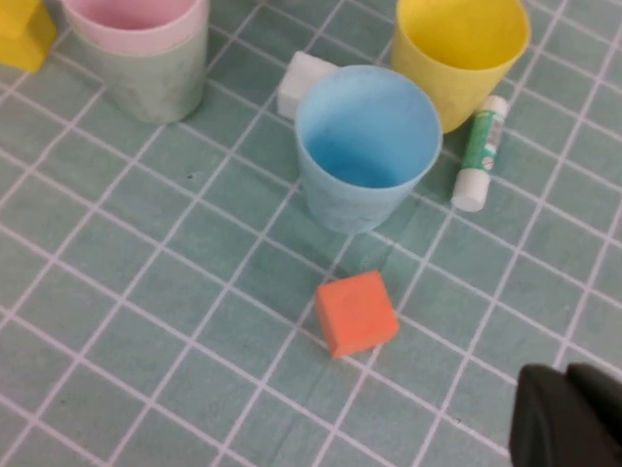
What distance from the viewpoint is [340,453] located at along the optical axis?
35.2 cm

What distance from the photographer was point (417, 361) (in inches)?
14.80

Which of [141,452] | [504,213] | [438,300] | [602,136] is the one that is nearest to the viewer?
[141,452]

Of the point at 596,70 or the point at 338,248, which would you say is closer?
the point at 338,248

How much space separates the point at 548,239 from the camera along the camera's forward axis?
41.7cm

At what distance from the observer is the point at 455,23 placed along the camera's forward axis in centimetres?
41.5

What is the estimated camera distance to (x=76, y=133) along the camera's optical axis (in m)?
0.412

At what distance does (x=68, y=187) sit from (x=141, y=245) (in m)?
0.062

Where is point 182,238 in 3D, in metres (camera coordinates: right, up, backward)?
(-0.081, -0.003, -0.391)

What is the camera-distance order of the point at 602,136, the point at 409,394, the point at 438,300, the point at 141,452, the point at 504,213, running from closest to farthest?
the point at 141,452 < the point at 409,394 < the point at 438,300 < the point at 504,213 < the point at 602,136

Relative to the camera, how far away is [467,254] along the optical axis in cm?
40.6

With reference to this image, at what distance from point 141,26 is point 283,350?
22.4 cm

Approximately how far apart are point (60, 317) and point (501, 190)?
0.296m

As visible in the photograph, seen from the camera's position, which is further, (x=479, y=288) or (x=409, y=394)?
(x=479, y=288)

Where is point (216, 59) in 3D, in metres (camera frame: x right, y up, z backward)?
(-0.067, 0.125, -0.446)

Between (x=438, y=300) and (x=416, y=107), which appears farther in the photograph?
(x=438, y=300)

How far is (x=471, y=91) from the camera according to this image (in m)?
0.379

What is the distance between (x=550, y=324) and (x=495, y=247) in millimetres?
59

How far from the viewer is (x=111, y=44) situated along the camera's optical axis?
12.89 inches

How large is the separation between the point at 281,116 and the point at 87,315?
18.4 centimetres

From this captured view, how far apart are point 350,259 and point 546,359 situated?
0.135 metres

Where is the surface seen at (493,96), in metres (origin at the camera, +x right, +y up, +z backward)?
(0.127, 0.096, -0.435)

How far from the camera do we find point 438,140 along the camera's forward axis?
33.6cm
